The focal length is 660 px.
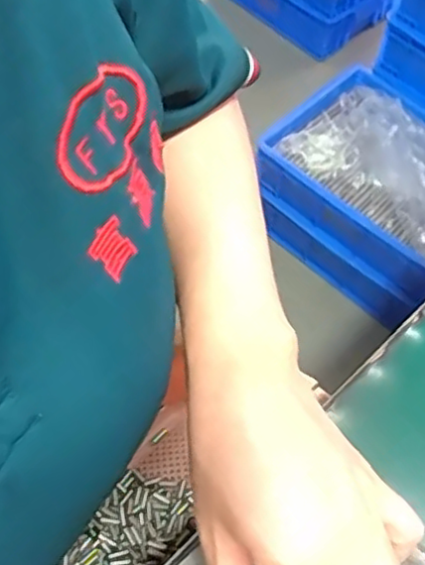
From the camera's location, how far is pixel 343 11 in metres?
1.482

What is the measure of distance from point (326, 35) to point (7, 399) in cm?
145.0

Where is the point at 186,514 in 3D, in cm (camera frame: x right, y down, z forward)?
(-1.7, 15.5, 42.4)

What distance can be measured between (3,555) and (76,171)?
125mm

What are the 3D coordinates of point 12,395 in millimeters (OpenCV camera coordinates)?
(-62, 36, 206)

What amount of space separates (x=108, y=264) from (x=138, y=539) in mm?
252

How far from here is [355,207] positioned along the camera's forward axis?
111.0cm

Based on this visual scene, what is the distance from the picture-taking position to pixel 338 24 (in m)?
1.502

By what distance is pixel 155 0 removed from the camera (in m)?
0.275

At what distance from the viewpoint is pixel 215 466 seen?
0.803 ft

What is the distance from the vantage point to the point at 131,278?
0.761ft

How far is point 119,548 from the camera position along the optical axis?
0.404 metres

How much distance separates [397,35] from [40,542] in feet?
3.840

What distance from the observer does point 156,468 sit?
0.447 metres

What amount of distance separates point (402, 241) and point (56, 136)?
0.919 m

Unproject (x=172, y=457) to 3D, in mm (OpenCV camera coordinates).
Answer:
(-28, 124, 453)

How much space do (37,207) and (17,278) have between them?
0.071ft

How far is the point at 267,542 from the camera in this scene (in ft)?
0.731

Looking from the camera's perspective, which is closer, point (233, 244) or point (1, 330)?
point (1, 330)
